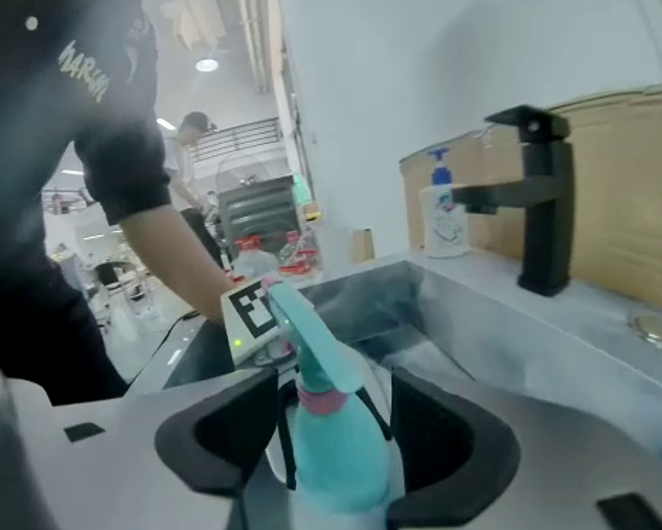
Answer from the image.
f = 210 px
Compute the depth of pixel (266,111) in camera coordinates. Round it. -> 468 centimetres
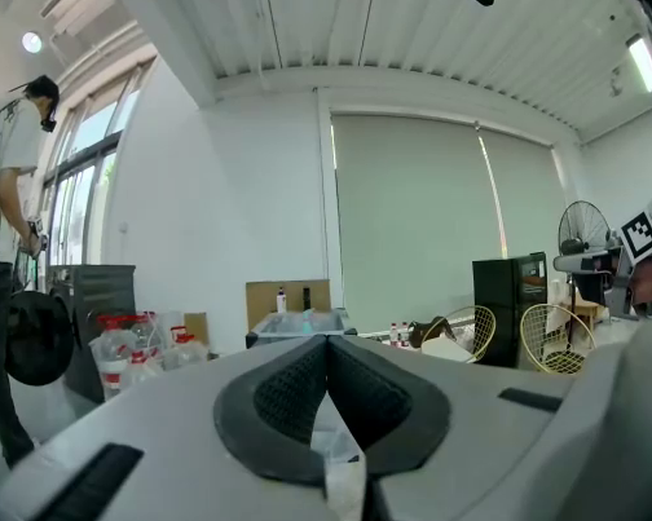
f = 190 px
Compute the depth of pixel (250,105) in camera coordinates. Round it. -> 140 centimetres
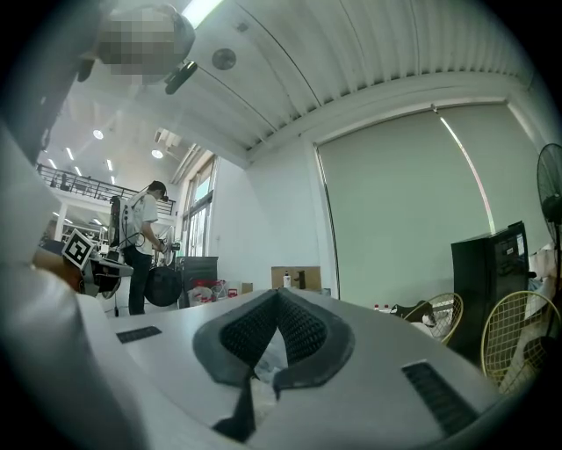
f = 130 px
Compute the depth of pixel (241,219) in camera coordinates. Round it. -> 208 centimetres
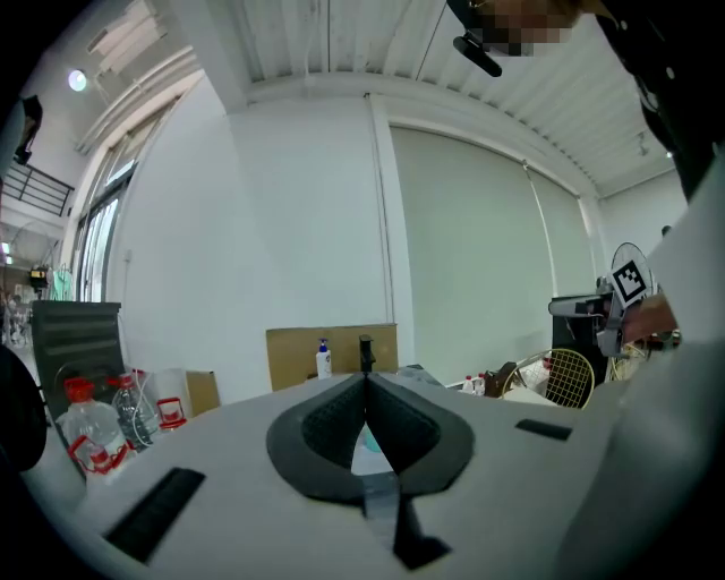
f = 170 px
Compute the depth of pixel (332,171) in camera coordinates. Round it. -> 85 centimetres
